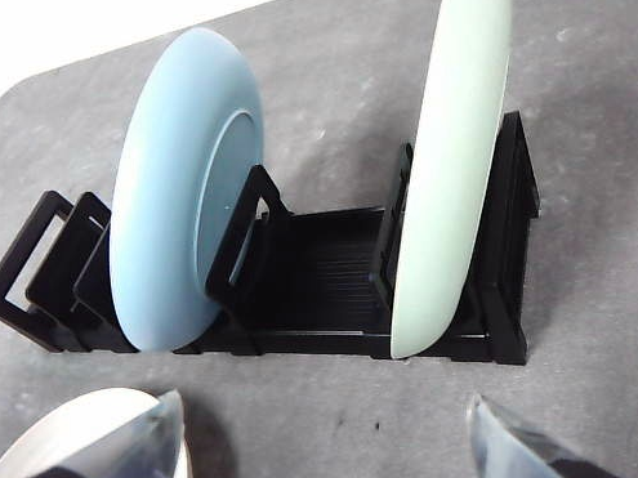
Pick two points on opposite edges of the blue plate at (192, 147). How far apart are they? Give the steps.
Real size ≈ 18.1 cm
Edges: (137, 348), (224, 39)
Apparent size = √((224 − 137)² + (348 − 39)²) = 321 px
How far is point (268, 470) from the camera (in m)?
0.356
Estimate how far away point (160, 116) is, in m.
0.275
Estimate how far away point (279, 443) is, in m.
0.364
